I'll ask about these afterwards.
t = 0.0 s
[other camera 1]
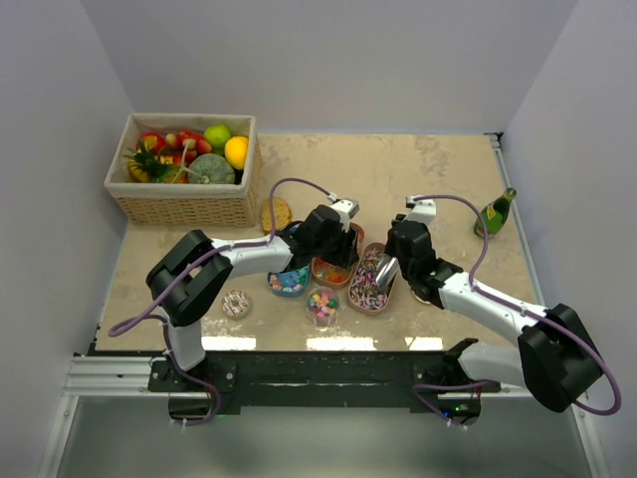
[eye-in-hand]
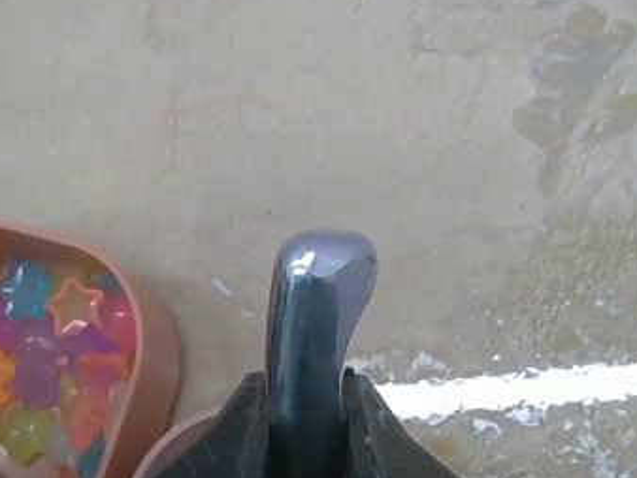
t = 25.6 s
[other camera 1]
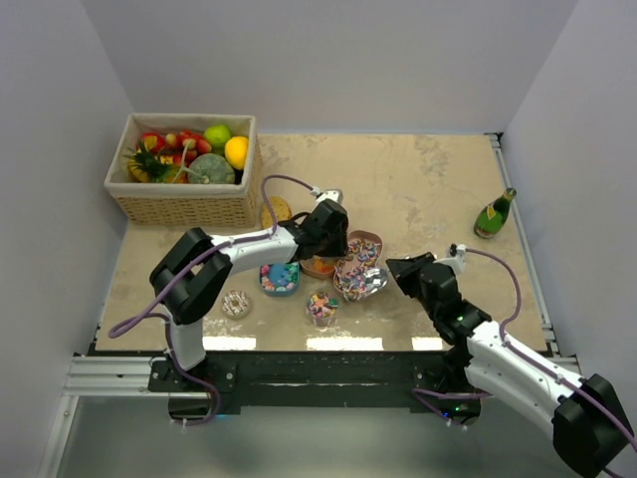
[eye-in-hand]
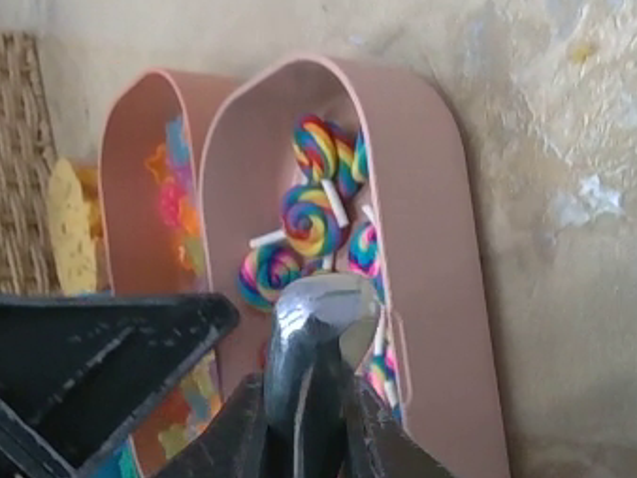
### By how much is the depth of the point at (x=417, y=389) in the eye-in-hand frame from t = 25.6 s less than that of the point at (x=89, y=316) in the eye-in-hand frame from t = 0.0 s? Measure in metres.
0.060 m

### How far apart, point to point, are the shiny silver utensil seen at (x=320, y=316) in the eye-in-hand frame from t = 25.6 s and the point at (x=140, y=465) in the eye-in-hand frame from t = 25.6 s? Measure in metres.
0.269 m

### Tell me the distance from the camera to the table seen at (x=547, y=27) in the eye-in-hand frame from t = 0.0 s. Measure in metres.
0.281 m

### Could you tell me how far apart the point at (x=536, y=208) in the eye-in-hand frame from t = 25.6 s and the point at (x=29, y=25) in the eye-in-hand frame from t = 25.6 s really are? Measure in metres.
0.516 m

